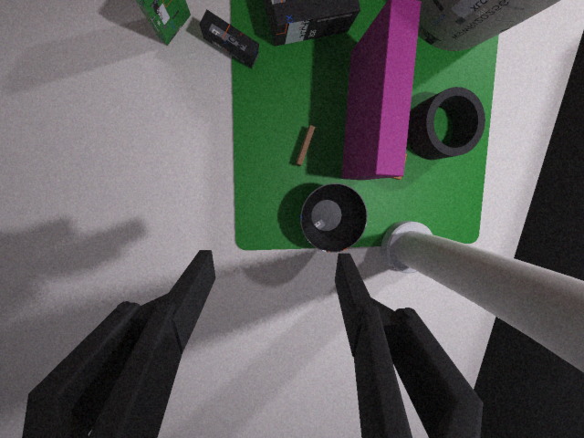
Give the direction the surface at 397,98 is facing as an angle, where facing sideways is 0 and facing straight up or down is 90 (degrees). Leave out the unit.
90
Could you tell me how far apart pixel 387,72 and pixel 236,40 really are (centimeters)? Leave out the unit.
19.9
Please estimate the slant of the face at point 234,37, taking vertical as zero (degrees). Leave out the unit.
90
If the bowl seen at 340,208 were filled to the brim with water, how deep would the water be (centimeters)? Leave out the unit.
4.0
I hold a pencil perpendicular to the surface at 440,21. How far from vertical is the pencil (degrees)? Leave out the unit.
84
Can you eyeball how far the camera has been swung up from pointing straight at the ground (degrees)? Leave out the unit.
11
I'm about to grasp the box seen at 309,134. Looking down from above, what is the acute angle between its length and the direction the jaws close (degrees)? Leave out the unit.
72
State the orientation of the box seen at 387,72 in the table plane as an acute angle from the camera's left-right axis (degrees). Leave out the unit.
87
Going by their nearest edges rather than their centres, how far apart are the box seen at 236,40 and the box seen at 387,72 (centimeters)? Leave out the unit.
14.1
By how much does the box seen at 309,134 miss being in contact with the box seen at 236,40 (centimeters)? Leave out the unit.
11.6
